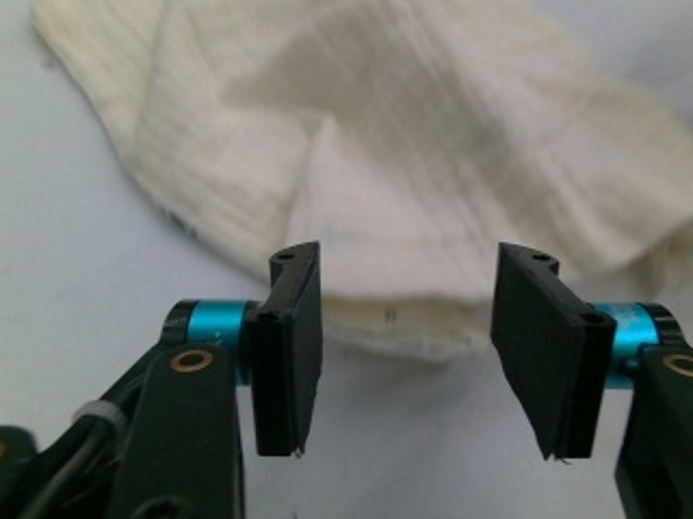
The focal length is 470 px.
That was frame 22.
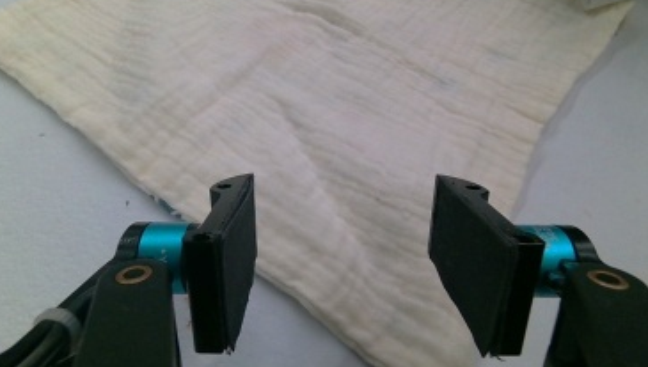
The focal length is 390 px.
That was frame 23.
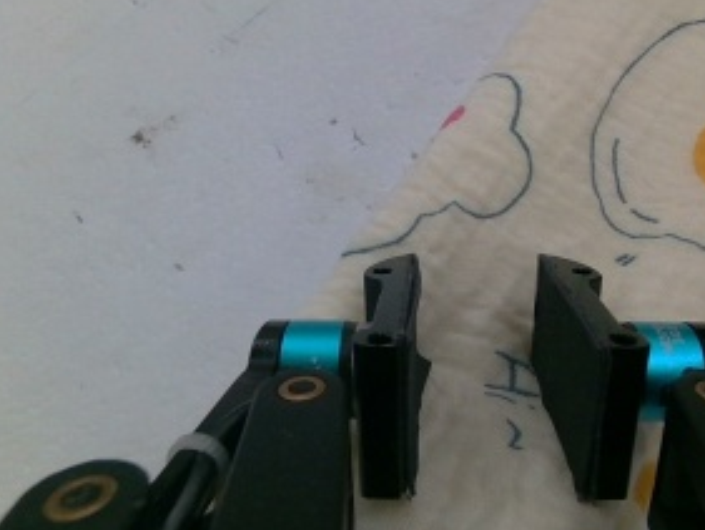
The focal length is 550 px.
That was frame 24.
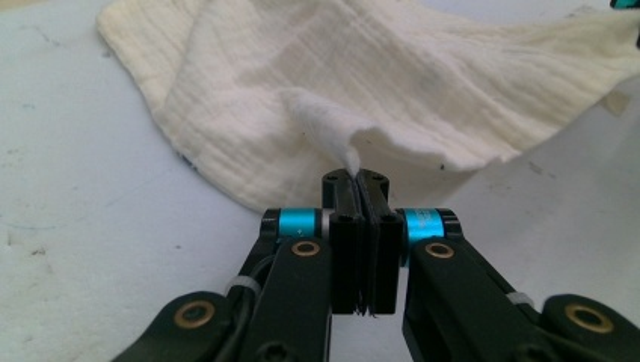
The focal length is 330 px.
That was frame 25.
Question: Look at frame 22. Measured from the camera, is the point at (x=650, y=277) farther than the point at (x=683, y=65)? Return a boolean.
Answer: false

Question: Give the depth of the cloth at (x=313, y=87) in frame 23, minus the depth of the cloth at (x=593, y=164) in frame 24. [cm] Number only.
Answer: 8.0

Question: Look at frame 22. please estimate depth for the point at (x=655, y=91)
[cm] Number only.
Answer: 25.7

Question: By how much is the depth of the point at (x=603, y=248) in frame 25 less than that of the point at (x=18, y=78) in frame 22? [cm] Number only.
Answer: 5.6

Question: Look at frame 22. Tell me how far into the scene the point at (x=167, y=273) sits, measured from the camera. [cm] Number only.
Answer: 16.6

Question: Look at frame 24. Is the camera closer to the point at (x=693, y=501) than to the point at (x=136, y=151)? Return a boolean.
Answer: true

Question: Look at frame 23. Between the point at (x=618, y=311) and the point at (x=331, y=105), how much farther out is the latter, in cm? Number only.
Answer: 13.6

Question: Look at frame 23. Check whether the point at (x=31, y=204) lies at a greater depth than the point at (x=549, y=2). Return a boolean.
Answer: false

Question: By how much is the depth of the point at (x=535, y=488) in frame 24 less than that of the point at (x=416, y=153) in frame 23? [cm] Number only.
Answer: 9.8

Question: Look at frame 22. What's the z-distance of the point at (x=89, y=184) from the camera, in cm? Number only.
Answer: 18.7

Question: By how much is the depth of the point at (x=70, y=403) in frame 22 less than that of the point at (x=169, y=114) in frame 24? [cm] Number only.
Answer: 2.2

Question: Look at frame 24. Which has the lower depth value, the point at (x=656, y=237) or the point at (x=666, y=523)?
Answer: point at (x=666, y=523)

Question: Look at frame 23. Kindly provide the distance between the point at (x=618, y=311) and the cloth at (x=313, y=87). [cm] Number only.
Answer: 16.7

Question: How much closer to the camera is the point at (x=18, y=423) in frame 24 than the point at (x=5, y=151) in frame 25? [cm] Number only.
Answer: 4.5

